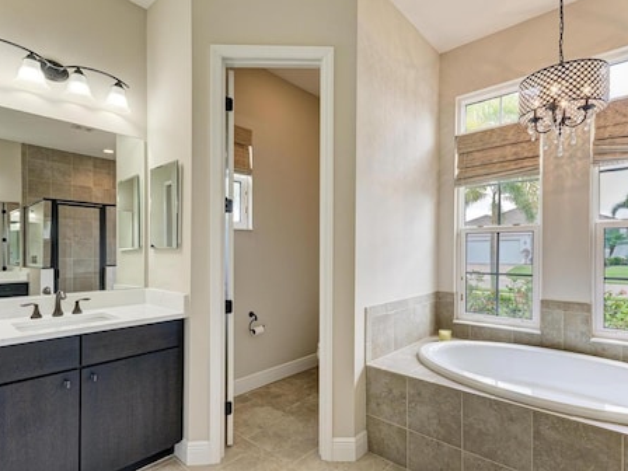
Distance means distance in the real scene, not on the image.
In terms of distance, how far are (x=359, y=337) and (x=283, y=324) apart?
134 cm

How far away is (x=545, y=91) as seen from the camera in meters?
2.00

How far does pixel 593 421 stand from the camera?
1522mm

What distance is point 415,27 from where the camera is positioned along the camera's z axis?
2.84m

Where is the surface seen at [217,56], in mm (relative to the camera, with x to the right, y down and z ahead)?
(-550, -1008, 2066)

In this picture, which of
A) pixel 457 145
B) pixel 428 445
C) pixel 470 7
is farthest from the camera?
pixel 457 145

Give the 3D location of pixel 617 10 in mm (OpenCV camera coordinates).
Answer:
(1974, -1460, 2472)

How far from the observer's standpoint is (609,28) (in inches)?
98.6

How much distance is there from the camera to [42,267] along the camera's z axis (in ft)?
6.64

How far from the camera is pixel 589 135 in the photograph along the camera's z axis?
2516mm

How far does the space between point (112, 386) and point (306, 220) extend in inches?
90.7

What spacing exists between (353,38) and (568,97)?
3.91 feet

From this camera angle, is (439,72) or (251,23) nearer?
(251,23)

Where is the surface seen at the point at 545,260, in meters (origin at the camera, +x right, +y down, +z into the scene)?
(1.69, 0.19, 2.66)

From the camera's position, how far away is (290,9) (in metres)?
2.12

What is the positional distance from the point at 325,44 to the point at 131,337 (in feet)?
6.46

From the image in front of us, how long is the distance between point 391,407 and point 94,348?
1.65 m

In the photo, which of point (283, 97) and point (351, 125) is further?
point (283, 97)

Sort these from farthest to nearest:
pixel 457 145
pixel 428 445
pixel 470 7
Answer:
pixel 457 145 > pixel 470 7 > pixel 428 445

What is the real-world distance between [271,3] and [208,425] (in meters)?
2.46

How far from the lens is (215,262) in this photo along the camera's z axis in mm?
2033

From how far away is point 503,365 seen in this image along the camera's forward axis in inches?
101

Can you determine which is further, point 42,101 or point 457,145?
point 457,145
